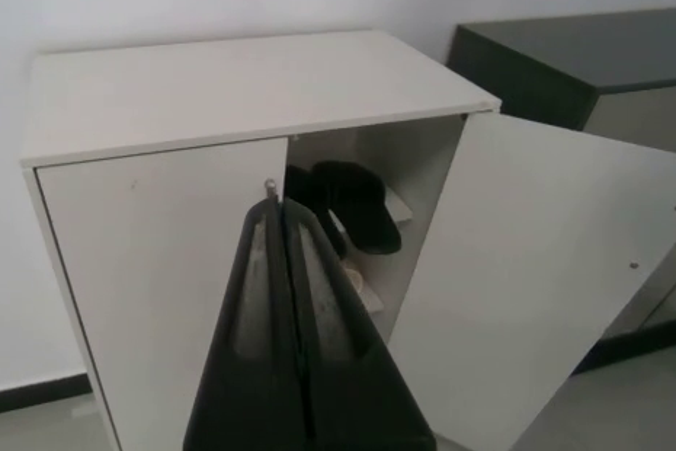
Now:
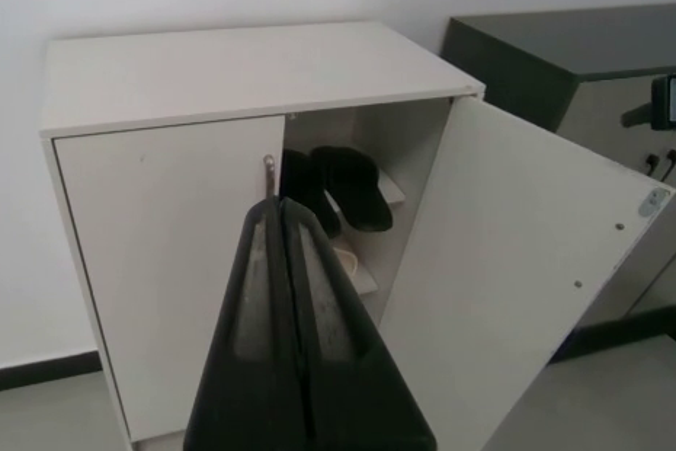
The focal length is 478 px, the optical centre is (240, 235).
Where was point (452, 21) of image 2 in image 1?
[460, 28]
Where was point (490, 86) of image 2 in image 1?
[505, 100]
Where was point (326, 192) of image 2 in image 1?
[330, 212]
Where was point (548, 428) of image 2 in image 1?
[561, 445]
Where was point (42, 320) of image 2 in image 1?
[35, 342]
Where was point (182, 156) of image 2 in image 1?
[177, 182]
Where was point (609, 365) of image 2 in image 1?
[622, 379]
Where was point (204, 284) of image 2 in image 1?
[202, 313]
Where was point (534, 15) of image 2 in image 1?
[545, 21]
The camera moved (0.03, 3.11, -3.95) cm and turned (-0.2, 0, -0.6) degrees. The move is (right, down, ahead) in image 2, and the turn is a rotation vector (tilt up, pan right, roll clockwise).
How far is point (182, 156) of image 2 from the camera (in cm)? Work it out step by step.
Same point in image 1: (177, 182)
Lens distortion: small
Corrected for the turn = (177, 182) rotated by (0.2, 0, 0.6) degrees = (178, 180)
Disparity in y = 180 - 156 = 24 px
Pixels from centre = 180 - 235 = -55 px
Depth = (focal length * move down - pixels from centre * move ahead) / disparity = (478 * 3.11 - (-55) * (-3.95)) / 24 = (1486.58 - 217.25) / 24 = 1269.33 / 24 = 52.9 cm
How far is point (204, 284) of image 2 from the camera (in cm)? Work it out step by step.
Same point in image 1: (202, 313)
Lens distortion: small
Corrected for the turn = (202, 313) rotated by (0.2, 0, 0.6) degrees = (201, 311)
Disparity in y = 311 - 284 = 27 px
Pixels from centre = 311 - 235 = 76 px
Depth = (focal length * move down - pixels from centre * move ahead) / disparity = (478 * 3.11 - 76 * (-3.95)) / 27 = (1486.58 - (-300.2)) / 27 = 1786.78 / 27 = 66.2 cm
